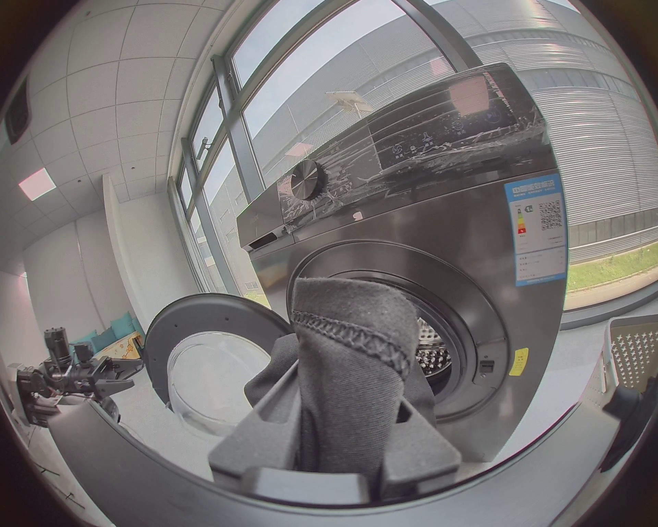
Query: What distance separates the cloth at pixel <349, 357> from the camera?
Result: Its depth is about 5.4 centimeters.
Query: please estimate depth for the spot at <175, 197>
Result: Estimated at 281.3 centimeters.
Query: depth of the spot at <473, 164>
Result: Maybe 12.8 centimeters.
